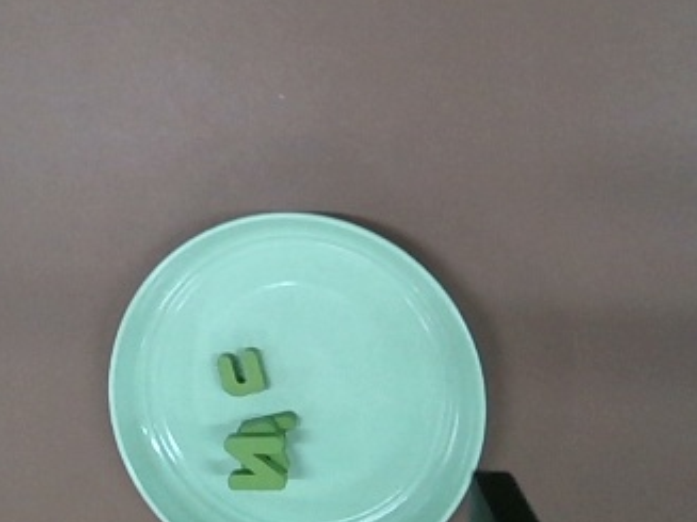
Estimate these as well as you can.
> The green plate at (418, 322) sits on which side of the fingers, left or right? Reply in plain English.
To bring the tool in line with the green plate at (418, 322), nudge it right.
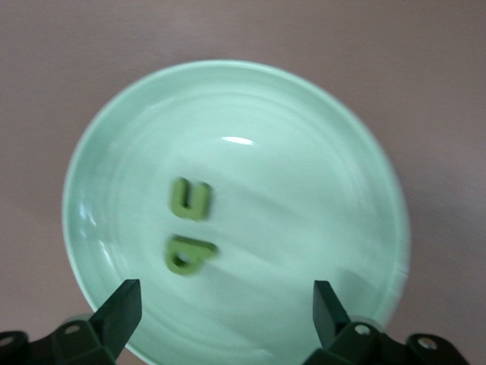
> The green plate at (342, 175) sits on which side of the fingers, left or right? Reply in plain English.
To bring the tool in line with the green plate at (342, 175), nudge it right.
